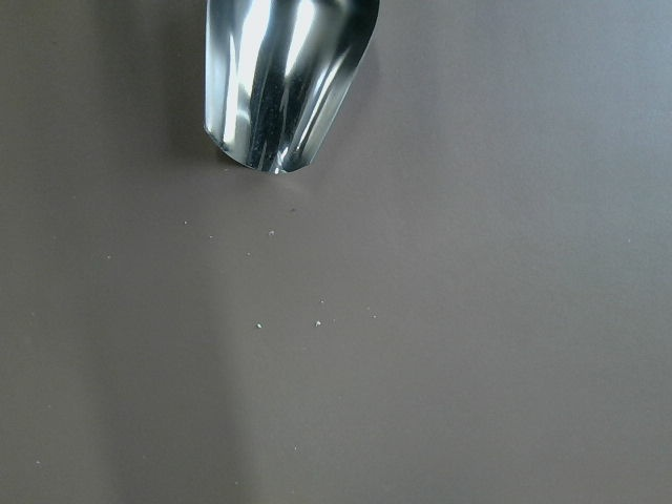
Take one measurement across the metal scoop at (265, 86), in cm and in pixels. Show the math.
Real span ≈ 8.5 cm
Edges: (206, 86), (349, 86)
Apparent span = 349 − 206 = 143 px
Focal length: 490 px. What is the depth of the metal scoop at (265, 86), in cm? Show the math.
Depth = focal length × real span / apparent span = 490 × 8.5 / 143 = 29.1 cm
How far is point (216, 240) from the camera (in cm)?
32.0
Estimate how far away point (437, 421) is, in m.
0.338
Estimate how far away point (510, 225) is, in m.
0.333
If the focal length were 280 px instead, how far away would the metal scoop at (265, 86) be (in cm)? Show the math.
Depth = focal length × real span / apparent span = 280 × 8.5 / 143 = 16.6 cm
